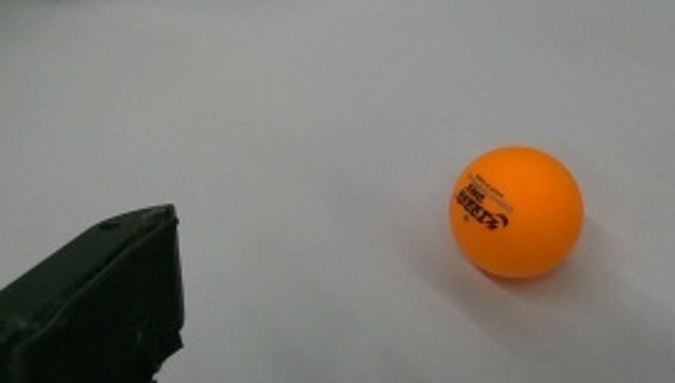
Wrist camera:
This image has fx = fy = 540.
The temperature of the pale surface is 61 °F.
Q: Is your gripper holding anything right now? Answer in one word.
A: No
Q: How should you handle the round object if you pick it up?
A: Grip it gently around its middle so it doesn't get dented or roll away.
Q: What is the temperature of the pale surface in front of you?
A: The pale surface is at 61 °F.
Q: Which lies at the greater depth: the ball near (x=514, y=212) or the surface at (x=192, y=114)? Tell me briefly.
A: Farther: the surface at (x=192, y=114)
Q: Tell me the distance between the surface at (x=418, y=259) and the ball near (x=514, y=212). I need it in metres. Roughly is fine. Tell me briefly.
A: Looks like 0.04 m.
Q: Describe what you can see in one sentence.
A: An orange ball with black printing rests on a plain pale grey surface, with a dark gripper finger at the lower left.
